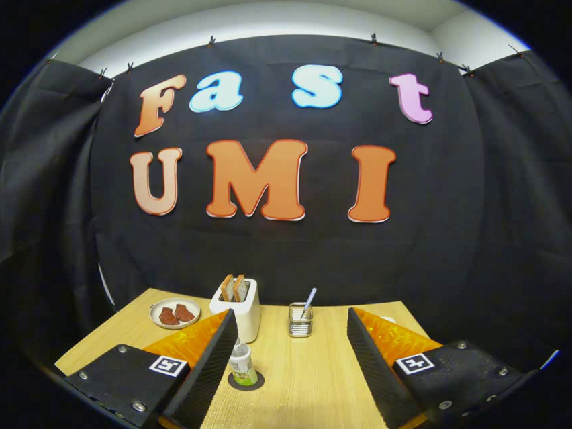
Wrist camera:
Prompt: Let me know the depth of the dark round coaster located at (x=258, y=384). Give it in centimetres. Number only.
Response: 36.0

Prompt: Find the depth of the spot at (x=472, y=293). Give it in centimetres. Number only.
Response: 66.1

Prompt: Judging from the image, how far is the dark round coaster located at (x=258, y=384) from the spot at (x=458, y=106)? Give it in centimetres. Number only.
Response: 130.1

Prompt: How far away does the spot at (x=189, y=349) sit from the point where this was shot? Give it in centimetres. Number only.
Response: 8.5

